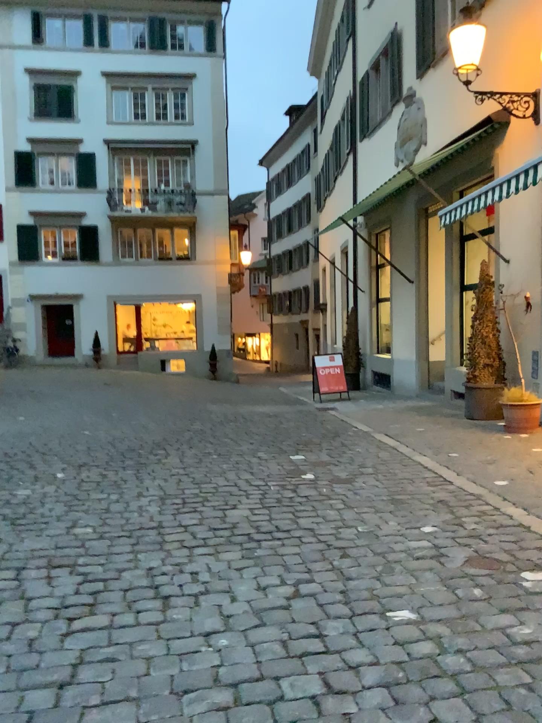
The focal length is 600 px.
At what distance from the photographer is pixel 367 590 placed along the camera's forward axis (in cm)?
293

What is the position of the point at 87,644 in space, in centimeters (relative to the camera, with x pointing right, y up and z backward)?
(-74, -118, -244)

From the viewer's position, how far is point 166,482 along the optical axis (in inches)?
193

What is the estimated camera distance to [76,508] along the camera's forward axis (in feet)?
13.8

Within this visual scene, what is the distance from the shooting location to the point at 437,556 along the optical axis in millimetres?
3352

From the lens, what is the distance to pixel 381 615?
8.77 feet

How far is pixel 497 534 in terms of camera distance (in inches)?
146

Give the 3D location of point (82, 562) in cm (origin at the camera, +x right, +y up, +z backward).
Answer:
(-104, -115, -330)

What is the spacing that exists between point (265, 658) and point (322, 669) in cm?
23

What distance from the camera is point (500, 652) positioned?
2.36 meters

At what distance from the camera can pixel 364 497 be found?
453 centimetres

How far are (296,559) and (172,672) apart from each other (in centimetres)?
121

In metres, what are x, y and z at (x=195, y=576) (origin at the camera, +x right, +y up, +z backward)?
(-0.39, -1.16, -3.12)

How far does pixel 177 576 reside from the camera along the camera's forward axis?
3111 mm
